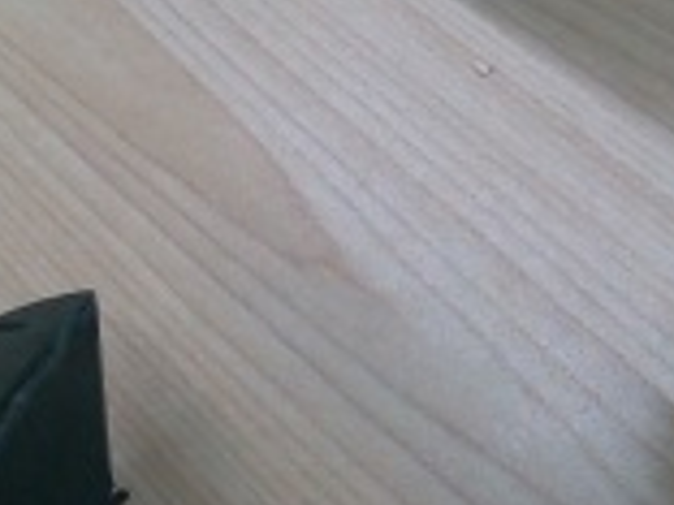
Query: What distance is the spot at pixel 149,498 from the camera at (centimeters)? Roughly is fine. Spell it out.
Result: ten centimetres
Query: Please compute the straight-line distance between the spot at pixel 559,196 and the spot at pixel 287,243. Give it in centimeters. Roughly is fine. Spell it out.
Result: four centimetres
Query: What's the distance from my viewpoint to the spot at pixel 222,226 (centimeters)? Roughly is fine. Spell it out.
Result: twelve centimetres
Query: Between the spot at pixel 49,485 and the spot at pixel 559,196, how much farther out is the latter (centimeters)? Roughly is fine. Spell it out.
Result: five centimetres
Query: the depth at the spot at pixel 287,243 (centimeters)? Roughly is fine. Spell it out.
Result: twelve centimetres
